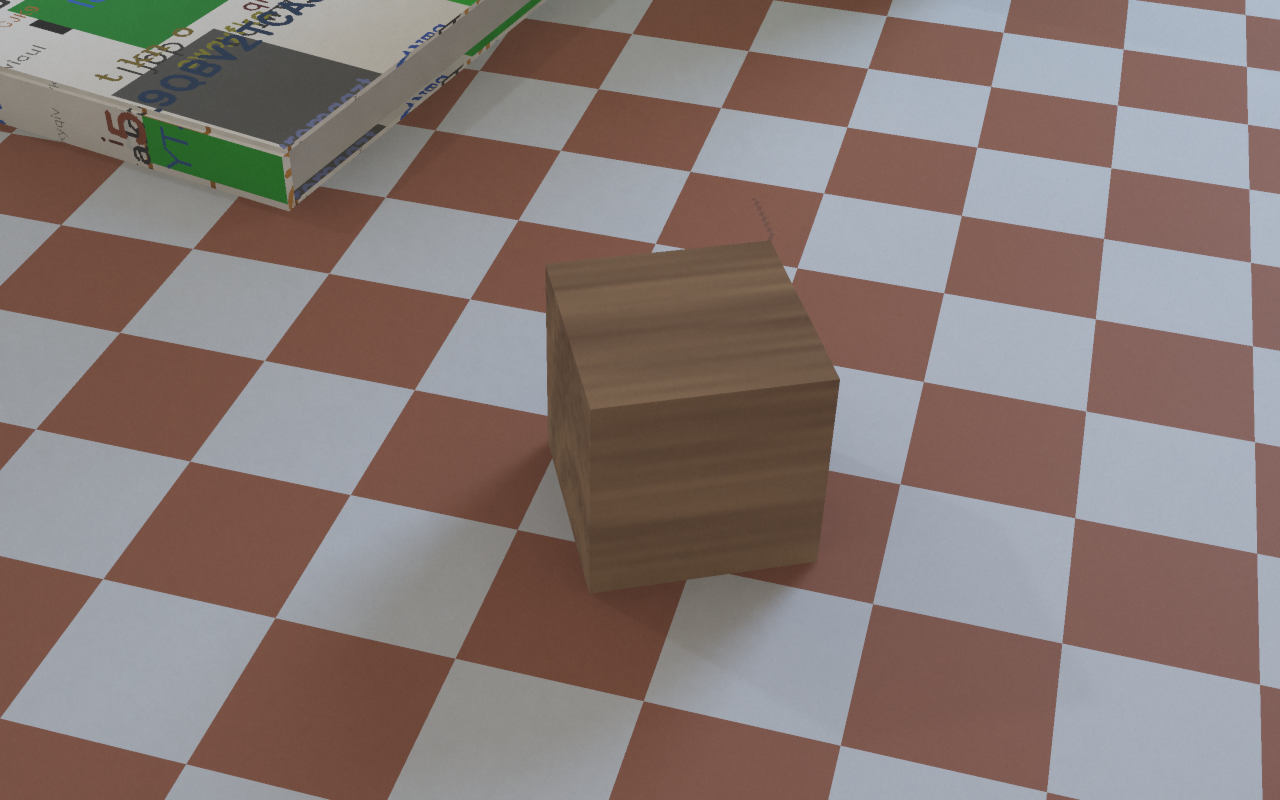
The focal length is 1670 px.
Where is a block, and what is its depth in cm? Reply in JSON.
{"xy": [687, 414], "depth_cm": 20.3}
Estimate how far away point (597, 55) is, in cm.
33.6
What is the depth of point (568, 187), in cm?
29.7
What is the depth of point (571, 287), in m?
0.22
